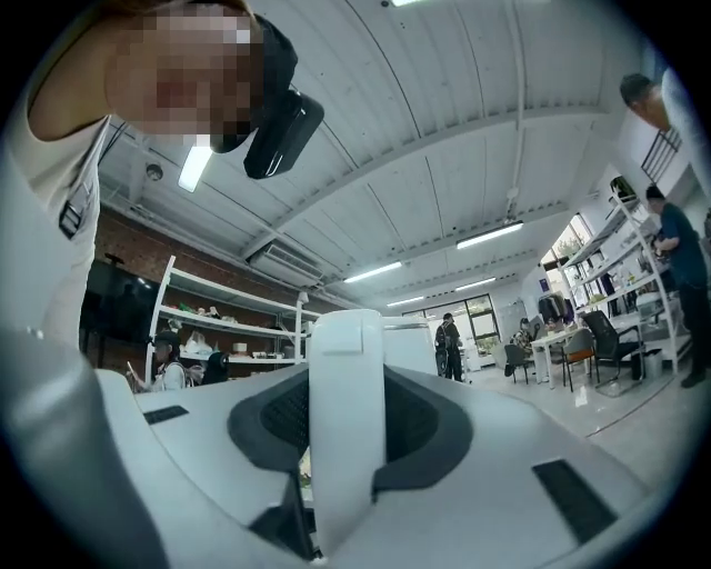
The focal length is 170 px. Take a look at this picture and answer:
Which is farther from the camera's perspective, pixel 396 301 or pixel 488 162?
pixel 396 301

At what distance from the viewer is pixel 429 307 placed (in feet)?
18.201

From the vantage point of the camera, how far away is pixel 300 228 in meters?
2.481

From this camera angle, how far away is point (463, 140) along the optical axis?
3.685ft

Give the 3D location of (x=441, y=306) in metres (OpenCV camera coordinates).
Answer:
(3.127, 0.897, 5.504)

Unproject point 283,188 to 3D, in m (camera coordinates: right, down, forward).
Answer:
(-0.855, -1.136, 1.806)

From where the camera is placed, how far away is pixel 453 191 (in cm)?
191.9

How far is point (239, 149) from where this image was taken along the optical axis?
1259mm

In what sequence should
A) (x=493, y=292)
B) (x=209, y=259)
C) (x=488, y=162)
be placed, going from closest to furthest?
(x=488, y=162), (x=209, y=259), (x=493, y=292)

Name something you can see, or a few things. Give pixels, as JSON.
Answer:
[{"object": "white upright bar", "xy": [348, 389]}]

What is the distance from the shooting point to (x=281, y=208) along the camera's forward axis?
6.829ft

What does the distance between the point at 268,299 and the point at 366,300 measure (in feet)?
10.647

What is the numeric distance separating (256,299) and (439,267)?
3995 millimetres

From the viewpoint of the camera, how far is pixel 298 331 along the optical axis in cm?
263.7

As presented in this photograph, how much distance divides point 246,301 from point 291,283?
1.334 metres

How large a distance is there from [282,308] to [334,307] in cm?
233.1

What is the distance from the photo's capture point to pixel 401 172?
172.0 cm

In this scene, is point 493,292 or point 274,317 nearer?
point 274,317
